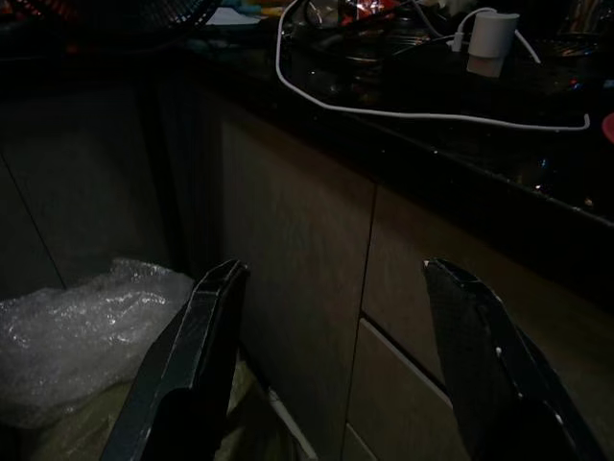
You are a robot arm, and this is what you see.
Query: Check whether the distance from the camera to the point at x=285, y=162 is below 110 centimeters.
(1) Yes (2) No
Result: (1) Yes
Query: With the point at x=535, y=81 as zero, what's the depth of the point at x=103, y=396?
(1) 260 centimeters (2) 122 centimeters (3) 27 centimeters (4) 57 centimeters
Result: (3) 27 centimeters
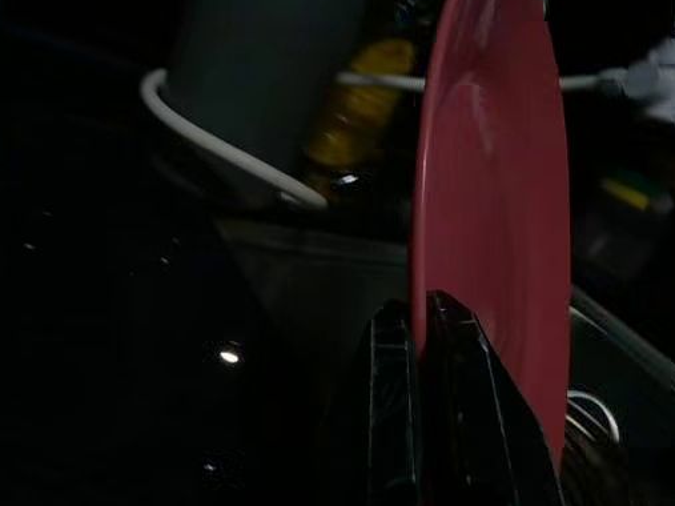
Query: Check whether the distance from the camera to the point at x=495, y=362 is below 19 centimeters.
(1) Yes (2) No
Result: (1) Yes
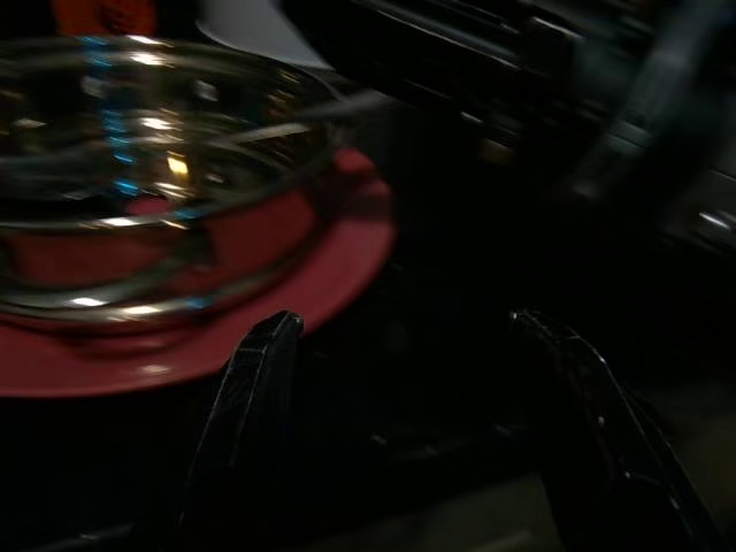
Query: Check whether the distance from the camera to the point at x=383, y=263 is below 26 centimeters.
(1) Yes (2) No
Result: (1) Yes
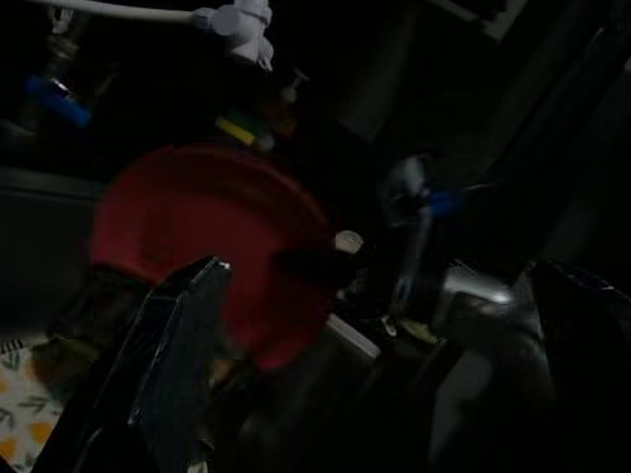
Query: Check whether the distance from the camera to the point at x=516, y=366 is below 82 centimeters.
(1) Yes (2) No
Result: (1) Yes
